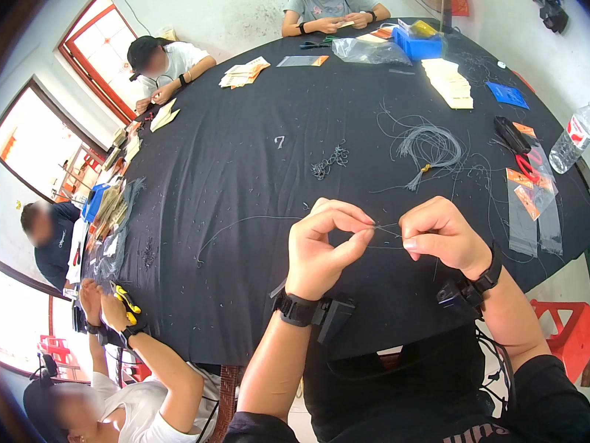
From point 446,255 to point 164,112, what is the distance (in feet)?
3.61

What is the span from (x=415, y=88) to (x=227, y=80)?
0.65 m

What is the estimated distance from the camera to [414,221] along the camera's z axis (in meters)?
0.21

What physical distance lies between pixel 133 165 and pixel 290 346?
2.925 feet

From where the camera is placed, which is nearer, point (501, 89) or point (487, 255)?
point (487, 255)

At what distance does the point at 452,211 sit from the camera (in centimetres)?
19.2

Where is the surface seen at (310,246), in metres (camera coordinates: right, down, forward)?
(0.017, 0.027, 0.239)

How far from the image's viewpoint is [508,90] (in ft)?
1.16

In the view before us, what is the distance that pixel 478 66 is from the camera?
16.72 inches

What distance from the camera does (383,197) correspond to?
357mm

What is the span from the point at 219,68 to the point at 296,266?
3.449 ft

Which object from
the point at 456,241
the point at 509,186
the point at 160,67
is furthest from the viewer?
the point at 160,67

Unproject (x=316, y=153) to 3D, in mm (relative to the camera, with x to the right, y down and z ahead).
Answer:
(42, -135, 434)

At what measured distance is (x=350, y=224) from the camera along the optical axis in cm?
23.0

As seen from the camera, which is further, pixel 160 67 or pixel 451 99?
pixel 160 67

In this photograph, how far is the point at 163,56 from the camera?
76.0 cm

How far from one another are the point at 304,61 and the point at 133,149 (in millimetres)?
782

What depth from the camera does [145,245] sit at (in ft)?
1.64

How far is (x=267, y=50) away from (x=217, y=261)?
891mm

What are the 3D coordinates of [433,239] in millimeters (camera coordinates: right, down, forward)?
(132, 18, 186)

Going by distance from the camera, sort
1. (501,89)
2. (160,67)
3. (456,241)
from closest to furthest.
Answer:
(456,241) → (501,89) → (160,67)

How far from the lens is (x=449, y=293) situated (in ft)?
0.69

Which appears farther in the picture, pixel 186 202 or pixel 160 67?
pixel 160 67
